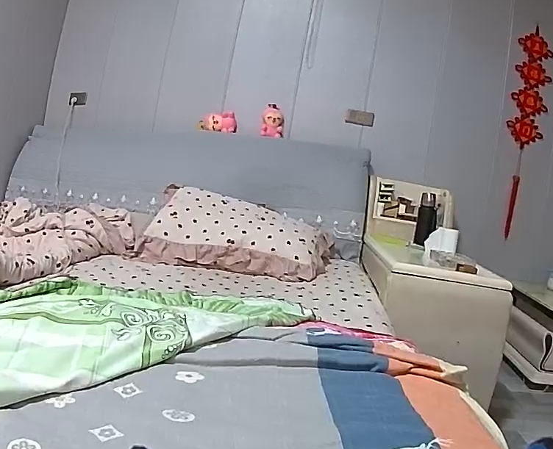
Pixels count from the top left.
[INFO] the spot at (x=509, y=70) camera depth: 2.41 meters
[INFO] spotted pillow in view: Yes
